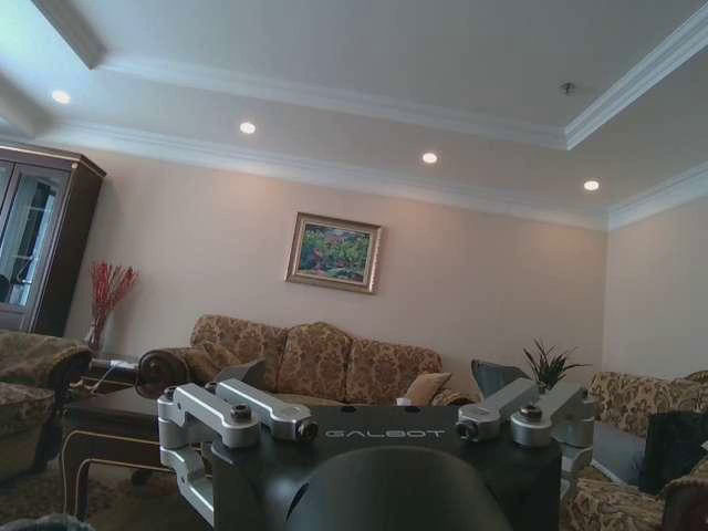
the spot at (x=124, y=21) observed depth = 258 centimeters
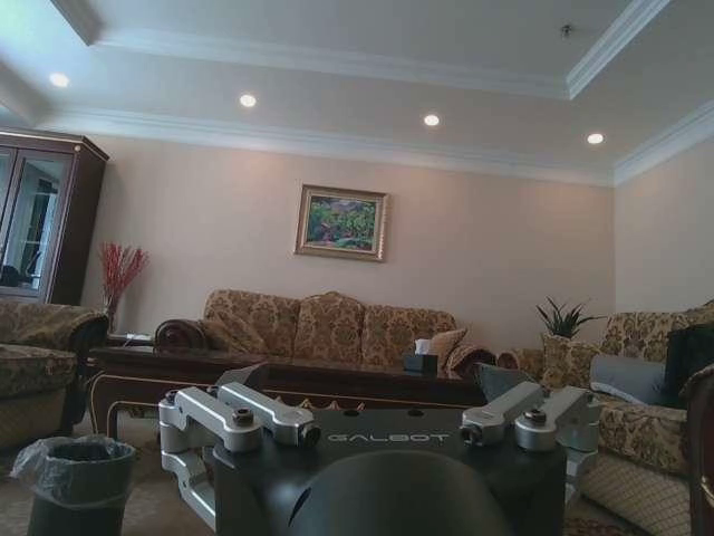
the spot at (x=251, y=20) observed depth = 277 centimeters
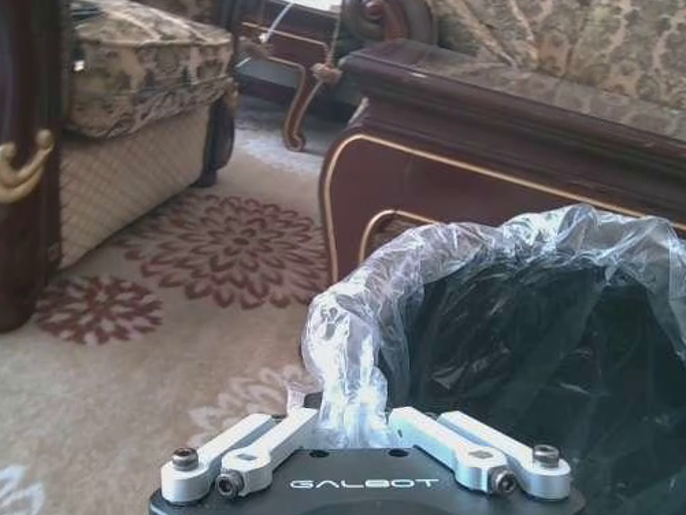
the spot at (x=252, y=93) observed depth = 265 centimeters
